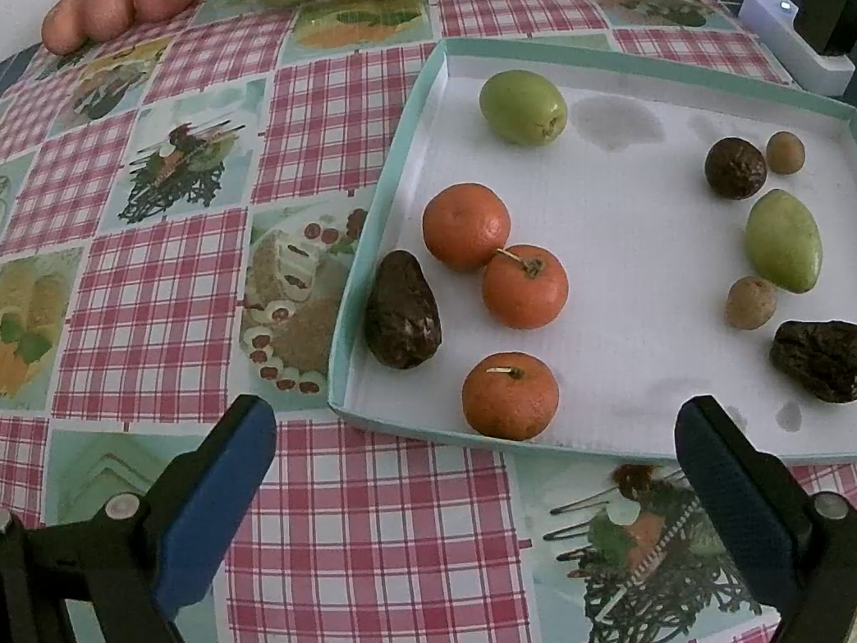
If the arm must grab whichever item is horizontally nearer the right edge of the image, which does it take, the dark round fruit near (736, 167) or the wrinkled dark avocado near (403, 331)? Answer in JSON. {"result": "the dark round fruit"}
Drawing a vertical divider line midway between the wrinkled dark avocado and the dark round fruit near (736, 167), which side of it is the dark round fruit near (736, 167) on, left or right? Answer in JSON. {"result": "right"}
